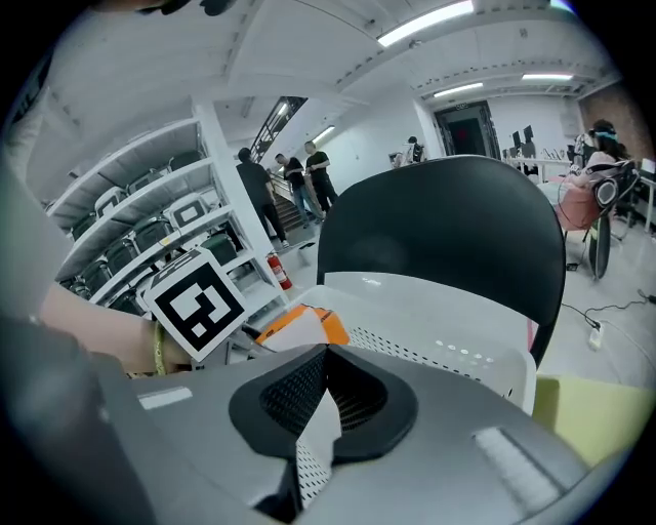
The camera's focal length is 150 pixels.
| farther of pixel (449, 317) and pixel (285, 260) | pixel (285, 260) |
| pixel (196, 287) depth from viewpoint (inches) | 3.7 |
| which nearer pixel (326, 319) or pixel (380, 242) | pixel (326, 319) |
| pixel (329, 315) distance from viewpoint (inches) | 8.0 |
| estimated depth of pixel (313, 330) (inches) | 7.3 |
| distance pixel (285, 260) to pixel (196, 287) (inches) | 79.5 |
